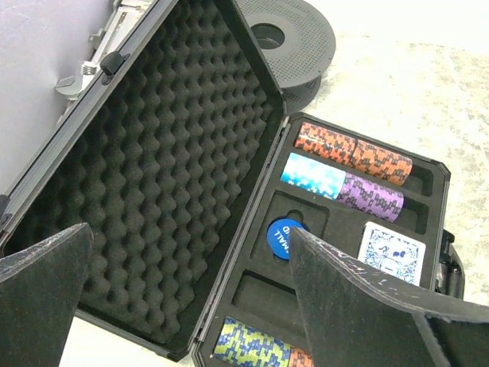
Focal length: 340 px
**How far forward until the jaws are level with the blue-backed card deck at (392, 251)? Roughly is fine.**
11cm

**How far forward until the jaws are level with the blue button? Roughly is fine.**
14cm

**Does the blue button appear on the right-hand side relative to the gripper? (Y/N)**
Y

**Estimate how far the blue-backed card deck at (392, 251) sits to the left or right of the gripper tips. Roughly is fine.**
right 21cm

